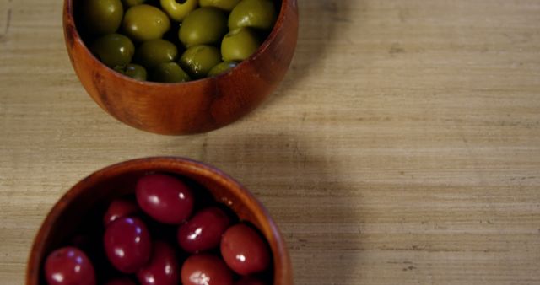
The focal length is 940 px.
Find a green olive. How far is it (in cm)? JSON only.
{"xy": [202, 27], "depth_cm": 40.1}
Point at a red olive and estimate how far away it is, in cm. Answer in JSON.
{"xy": [164, 198], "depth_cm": 34.4}
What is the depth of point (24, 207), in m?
0.395
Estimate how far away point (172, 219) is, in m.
0.348
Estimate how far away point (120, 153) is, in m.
0.411
